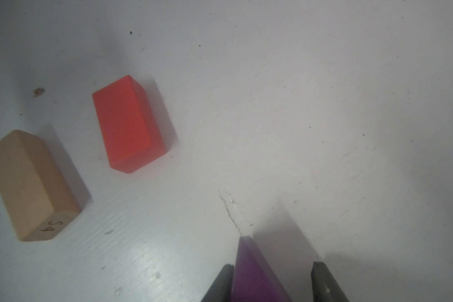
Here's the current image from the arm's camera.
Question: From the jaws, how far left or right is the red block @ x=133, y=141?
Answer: 3.1 inches left

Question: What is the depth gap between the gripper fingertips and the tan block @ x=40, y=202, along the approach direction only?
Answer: Approx. 0.8 inches

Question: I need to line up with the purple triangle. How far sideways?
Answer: 0.2 inches left

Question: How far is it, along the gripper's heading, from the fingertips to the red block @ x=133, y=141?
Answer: Approx. 1.6 inches

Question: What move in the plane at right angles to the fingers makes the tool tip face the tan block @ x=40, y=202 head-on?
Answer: 5.1 inches left / 0.9 inches up

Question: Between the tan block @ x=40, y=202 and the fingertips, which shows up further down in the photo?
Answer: The fingertips

